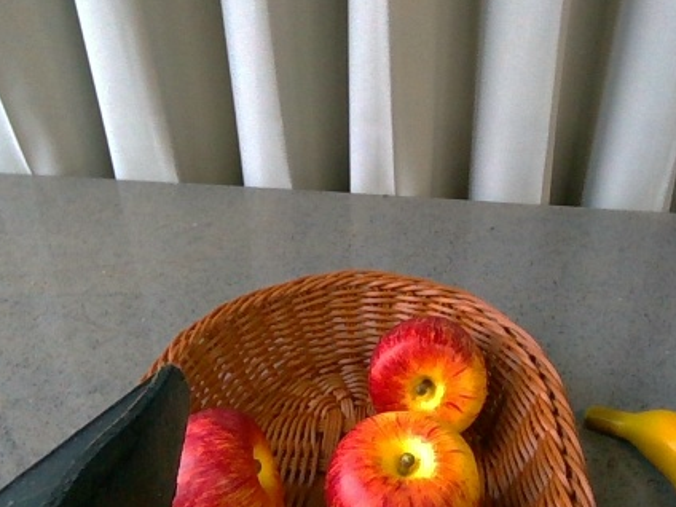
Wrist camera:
The spot at pixel column 67, row 247 appears at a camera distance of 0.621 meters.
Checking the spot at pixel column 284, row 394 against the spot at pixel column 523, row 373, the farther from the camera turns out to be the spot at pixel column 284, row 394.
The spot at pixel column 67, row 247 lies at a distance from the spot at pixel column 160, row 314 of about 0.160 meters.
The range from the camera to the spot at pixel column 284, row 474 is 0.362 meters.
From where the picture was taken, the spot at pixel column 552, row 137 is about 0.635 meters away.
The estimated depth of the spot at pixel column 160, row 314 from the camera is 0.522 meters.
Seen from the camera, the spot at pixel column 281, row 233 lies at a depth of 0.633 meters.
